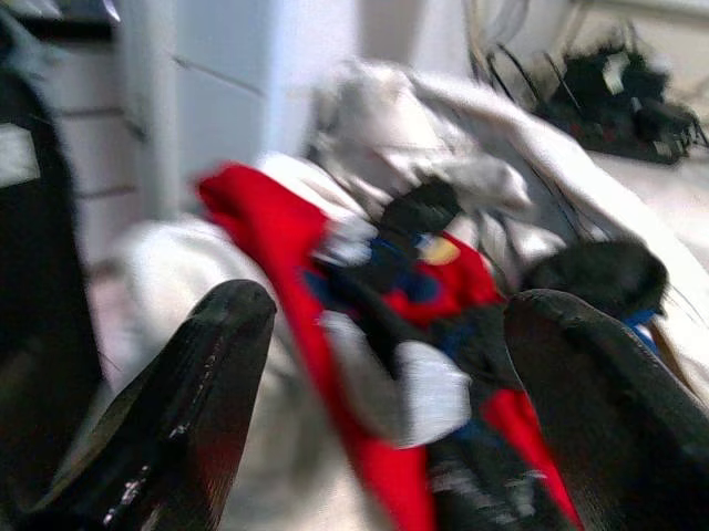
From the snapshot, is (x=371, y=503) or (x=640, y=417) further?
(x=371, y=503)

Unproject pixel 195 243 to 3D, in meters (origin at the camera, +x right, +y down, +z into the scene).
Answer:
(-0.074, -0.008, 0.210)

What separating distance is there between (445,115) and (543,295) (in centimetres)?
24.9

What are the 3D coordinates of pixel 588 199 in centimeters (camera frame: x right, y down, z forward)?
(14.1, -3.6, 26.5)

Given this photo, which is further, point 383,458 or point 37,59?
point 37,59

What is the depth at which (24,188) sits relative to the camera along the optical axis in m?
0.437

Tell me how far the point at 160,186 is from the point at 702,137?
77.9cm

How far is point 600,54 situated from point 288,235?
75.3 centimetres

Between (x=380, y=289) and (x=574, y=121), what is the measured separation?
0.534 metres

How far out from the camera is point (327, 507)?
0.537 feet

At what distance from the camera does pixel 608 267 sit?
8.83 inches

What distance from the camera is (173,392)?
0.062m

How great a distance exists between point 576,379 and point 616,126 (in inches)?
26.84

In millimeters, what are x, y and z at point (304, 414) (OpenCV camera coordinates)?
(-20, 62, 178)

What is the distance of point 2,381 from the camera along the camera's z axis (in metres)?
0.494

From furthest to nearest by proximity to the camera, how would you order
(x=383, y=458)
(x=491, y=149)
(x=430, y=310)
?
1. (x=491, y=149)
2. (x=430, y=310)
3. (x=383, y=458)

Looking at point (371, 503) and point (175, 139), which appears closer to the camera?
point (371, 503)

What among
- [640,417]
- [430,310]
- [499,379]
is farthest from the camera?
[430,310]

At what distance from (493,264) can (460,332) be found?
10.7 centimetres

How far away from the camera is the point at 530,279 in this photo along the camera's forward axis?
0.241m

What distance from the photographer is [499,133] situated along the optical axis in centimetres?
30.1

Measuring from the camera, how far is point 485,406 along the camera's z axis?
189 millimetres

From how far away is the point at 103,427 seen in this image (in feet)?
0.192
